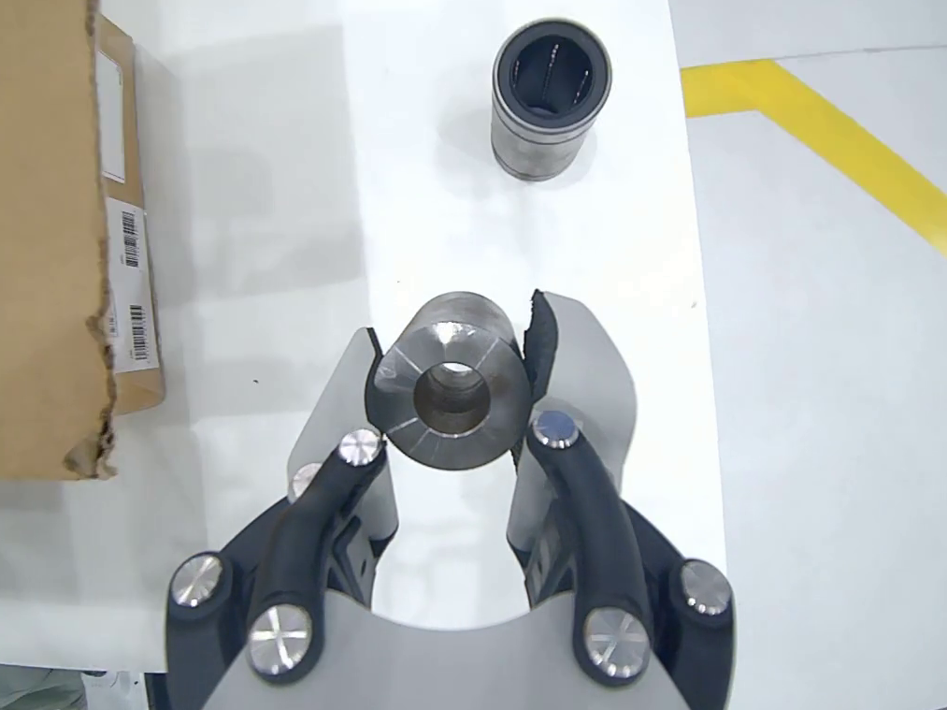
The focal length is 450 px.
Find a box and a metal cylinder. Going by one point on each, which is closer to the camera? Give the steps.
Box: pixel (3, 369), depth ≈ 11.1 cm
Metal cylinder: pixel (552, 74), depth ≈ 22.2 cm
Comparison: 11.1 < 22.2
Closer to the camera: box
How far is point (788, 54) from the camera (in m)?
0.798
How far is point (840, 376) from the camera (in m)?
0.794
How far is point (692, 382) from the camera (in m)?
0.255
